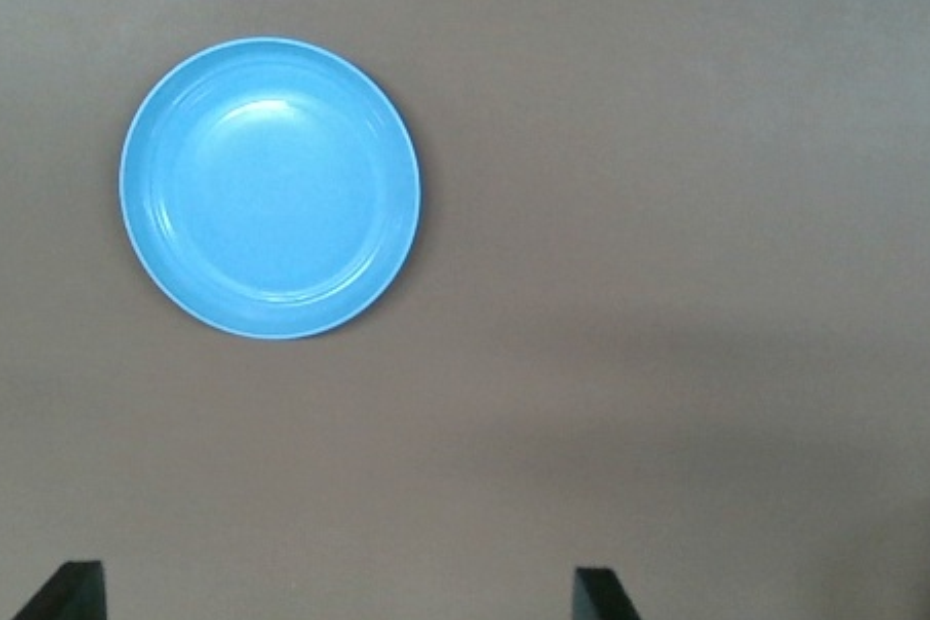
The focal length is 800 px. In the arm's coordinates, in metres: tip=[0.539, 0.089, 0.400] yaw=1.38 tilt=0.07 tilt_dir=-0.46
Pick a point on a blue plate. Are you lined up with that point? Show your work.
Blue plate: at (267, 161)
Spot straight below the gripper: (388, 279)
Gap right in the picture: about -0.081 m
Gap up in the picture: about 0.079 m
Picture right, in the arm's axes = (cos(yaw), sin(yaw)) = (cos(1.38), sin(1.38)) = (0.190, 0.982)
Picture up, in the arm's axes = (-sin(yaw), cos(yaw)) = (-0.982, 0.190)
Move = gap right * picture right + gap up * picture up = -0.081 * (0.190, 0.982) + 0.079 * (-0.982, 0.190) = (-0.093, -0.065) m
New position = tip + move = (0.539, 0.089) + (-0.093, -0.065) = (0.446, 0.024) m
Distance to move = sqrt((-0.093)^2 + (-0.065)^2) = 0.113 m
Lined up (within 0.02 m)? 0.113 >= 0.02, so no
